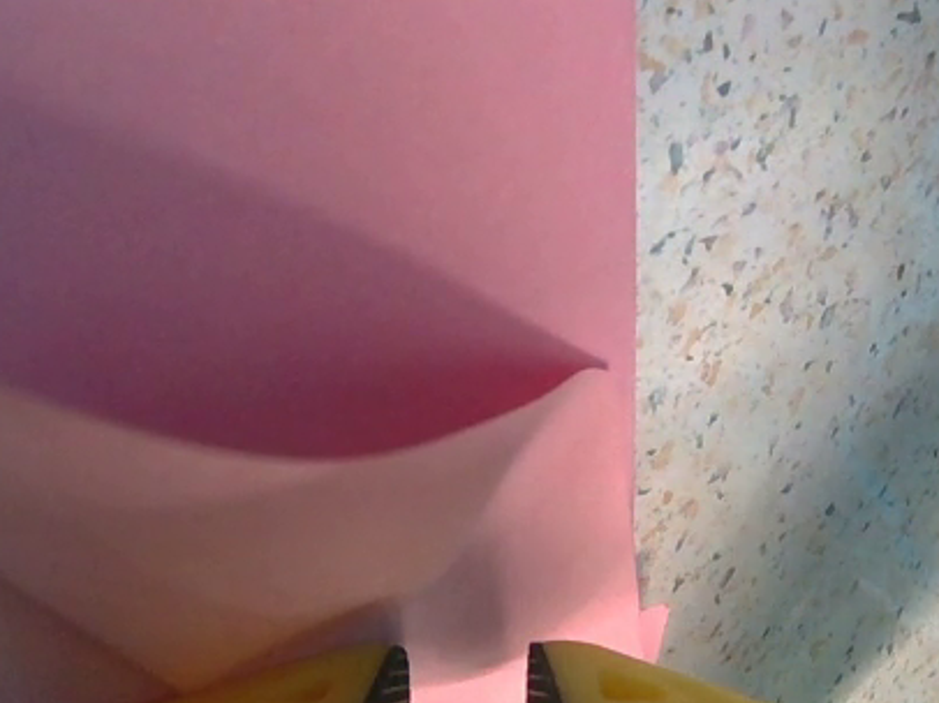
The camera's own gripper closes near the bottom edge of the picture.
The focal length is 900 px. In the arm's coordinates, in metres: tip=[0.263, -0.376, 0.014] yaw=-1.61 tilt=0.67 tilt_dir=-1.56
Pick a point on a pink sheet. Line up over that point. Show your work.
Pink sheet: pixel (172, 213)
Going straight down, the gripper lands at: (440, 665)
Gap right in the picture ≈ -0.022 m
Gap up in the picture ≈ 0.053 m
Picture right, in the arm's axes = (cos(yaw), sin(yaw)) = (cos(-1.61), sin(-1.61)) = (-0.039, -0.999)
Picture up, in the arm's axes = (-sin(yaw), cos(yaw)) = (0.999, -0.039)
Move = gap right * picture right + gap up * picture up = -0.022 * (-0.039, -0.999) + 0.053 * (0.999, -0.039) = (0.054, 0.020) m
Target = tip + move = (0.263, -0.376) + (0.054, 0.020) = (0.317, -0.356) m
Distance to move = sqrt(0.054^2 + 0.020^2) = 0.058 m
Lined up already (within 0.02 m)? 0.058 >= 0.02, so no
